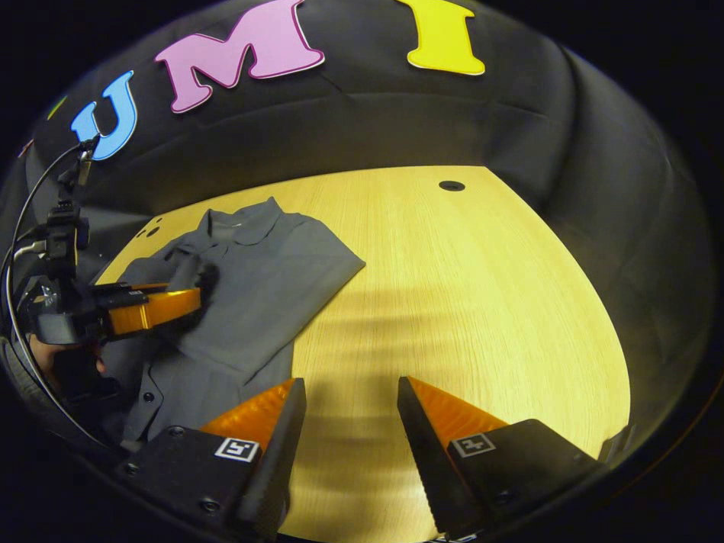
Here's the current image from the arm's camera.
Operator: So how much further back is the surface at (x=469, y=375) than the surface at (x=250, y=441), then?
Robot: 0.129 m
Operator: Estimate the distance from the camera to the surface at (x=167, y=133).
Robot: 0.368 m
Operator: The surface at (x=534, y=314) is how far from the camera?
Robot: 0.228 m
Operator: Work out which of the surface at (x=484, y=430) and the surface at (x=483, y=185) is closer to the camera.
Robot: The surface at (x=484, y=430)
